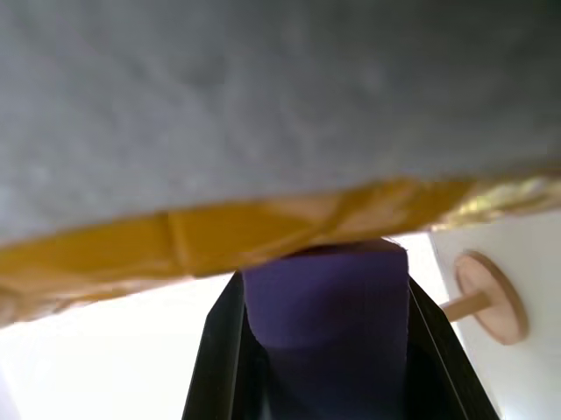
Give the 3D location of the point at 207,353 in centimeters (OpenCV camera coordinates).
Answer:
(-1.3, 2.6, 6.3)

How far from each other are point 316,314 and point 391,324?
0.046 ft

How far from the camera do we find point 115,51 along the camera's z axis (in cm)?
4.3

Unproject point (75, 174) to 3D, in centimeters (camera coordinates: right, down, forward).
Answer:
(-3.0, -0.5, 5.0)

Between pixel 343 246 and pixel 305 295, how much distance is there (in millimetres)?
11

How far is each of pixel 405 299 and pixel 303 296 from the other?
0.02 m

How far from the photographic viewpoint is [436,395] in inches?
2.43

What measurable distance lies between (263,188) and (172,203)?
0.56 inches

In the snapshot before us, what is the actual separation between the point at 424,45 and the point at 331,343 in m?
0.05

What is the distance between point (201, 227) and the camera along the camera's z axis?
0.06 metres

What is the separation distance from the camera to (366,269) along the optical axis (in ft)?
0.20

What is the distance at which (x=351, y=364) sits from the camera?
6.3 cm

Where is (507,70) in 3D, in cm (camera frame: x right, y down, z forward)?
(3.1, -1.9, 4.6)

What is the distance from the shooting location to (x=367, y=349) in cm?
6.3

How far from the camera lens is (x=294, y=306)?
0.06 m

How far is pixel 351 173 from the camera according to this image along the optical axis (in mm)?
54

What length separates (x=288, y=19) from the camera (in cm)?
4.3
